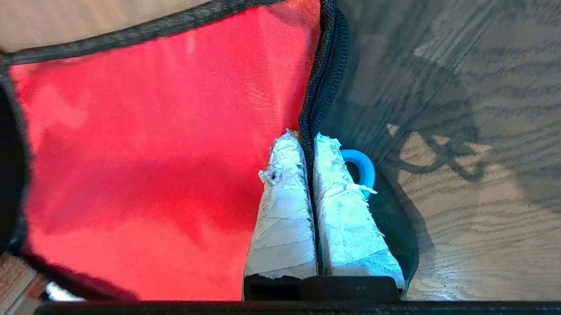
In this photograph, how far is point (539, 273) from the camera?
0.761ft

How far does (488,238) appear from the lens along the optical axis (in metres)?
0.229

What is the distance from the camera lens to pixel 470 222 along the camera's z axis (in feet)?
0.729

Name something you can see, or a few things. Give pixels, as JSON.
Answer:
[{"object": "small blue ring", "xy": [363, 168]}]
